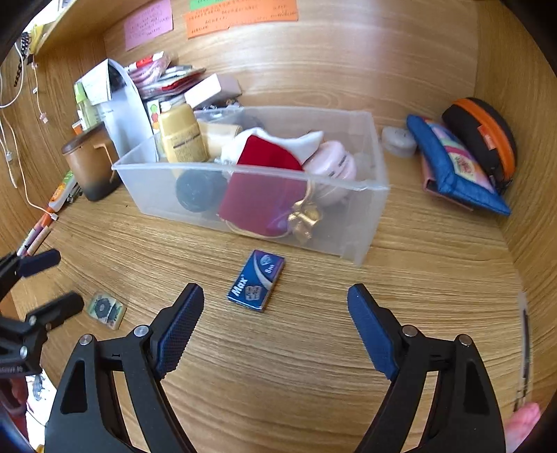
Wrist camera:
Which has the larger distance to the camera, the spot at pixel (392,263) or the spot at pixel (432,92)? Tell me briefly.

My answer is the spot at pixel (432,92).

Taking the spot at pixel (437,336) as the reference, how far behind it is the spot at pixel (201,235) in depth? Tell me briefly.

By about 8.7 cm.

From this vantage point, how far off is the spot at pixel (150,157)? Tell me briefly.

That's 22.6 cm.

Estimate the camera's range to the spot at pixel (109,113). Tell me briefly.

The spot at pixel (109,113) sits about 27.6 cm away.

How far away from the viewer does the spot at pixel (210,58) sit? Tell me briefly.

Its depth is about 29.0 cm.

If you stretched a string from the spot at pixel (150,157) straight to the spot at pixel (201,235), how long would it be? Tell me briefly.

Roughly 13.1 cm in a straight line.

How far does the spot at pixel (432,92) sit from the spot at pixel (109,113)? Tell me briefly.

Straight line: 59.1 cm.

